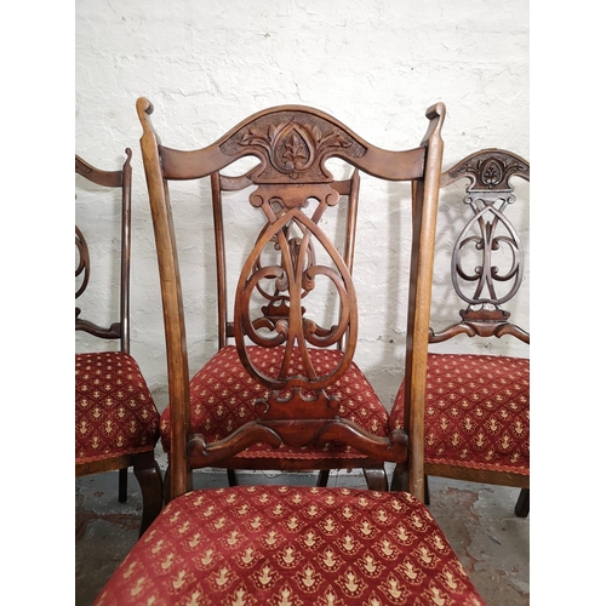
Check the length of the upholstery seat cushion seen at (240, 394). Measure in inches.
16.9
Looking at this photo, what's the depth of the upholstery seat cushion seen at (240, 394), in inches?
41.9
